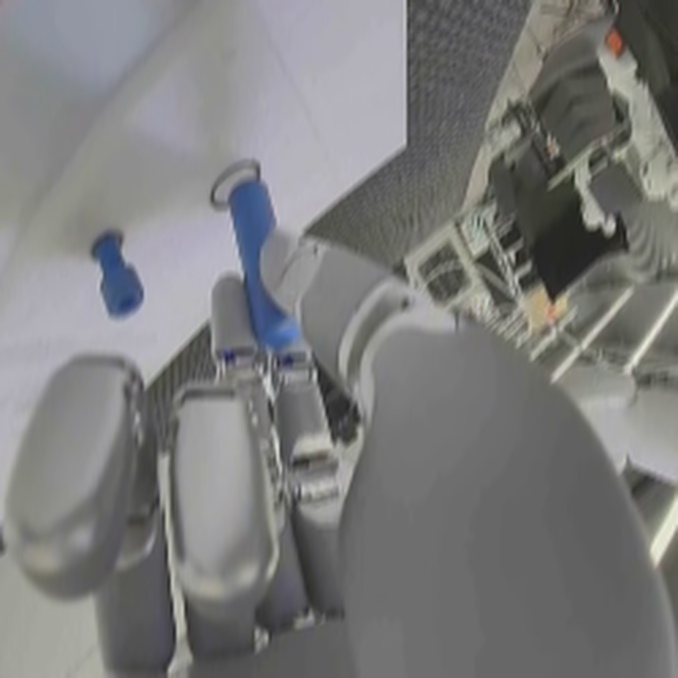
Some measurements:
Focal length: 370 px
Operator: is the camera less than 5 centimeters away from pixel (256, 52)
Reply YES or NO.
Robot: NO
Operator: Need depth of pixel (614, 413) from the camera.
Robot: 37.5 centimeters
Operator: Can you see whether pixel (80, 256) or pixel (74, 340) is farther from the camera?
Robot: pixel (74, 340)
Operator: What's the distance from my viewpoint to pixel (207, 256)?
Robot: 17.4 centimeters
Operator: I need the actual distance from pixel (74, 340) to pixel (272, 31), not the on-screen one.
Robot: 12.8 centimeters
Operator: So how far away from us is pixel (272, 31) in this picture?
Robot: 9.4 centimeters
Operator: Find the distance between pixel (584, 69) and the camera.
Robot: 126.1 centimeters
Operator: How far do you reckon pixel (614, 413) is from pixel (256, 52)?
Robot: 48.8 centimeters
